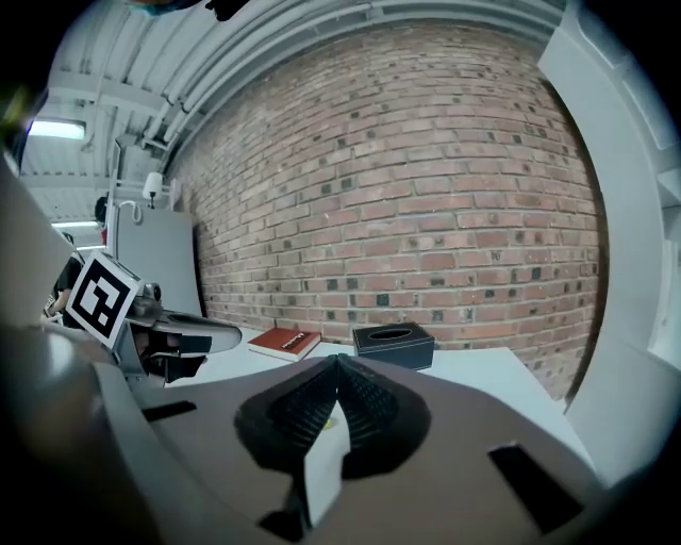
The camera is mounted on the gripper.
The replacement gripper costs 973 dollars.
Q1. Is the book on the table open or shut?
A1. Shut

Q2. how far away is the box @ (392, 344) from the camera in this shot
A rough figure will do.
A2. about 36 cm

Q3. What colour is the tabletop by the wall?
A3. The tabletop is white.

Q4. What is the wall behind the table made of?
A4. Brick

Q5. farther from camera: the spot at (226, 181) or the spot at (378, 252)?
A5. the spot at (226, 181)

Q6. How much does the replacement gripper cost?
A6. 973 dollars

